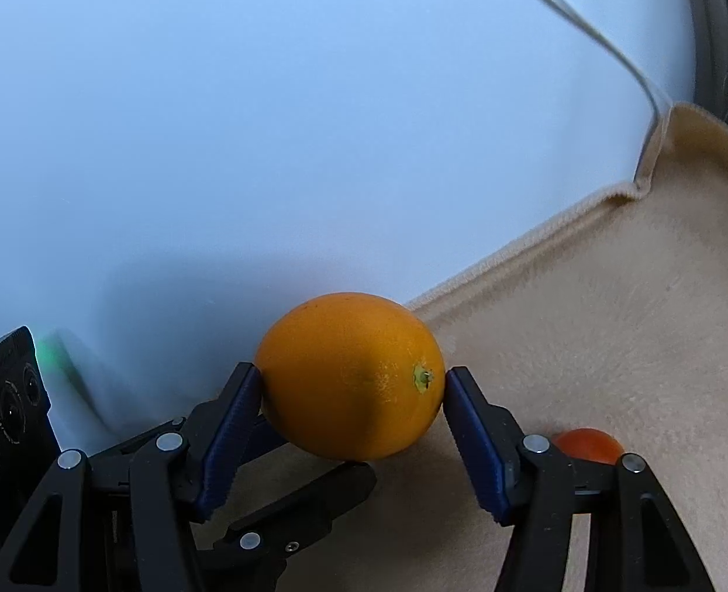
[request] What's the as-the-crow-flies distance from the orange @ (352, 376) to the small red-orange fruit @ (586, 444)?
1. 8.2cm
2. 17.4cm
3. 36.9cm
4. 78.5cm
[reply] 1
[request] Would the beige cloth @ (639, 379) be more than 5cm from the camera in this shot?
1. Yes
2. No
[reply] 1
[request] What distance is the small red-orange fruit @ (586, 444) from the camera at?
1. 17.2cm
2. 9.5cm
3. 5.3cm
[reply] 2
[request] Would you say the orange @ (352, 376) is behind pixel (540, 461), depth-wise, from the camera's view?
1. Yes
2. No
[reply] 1
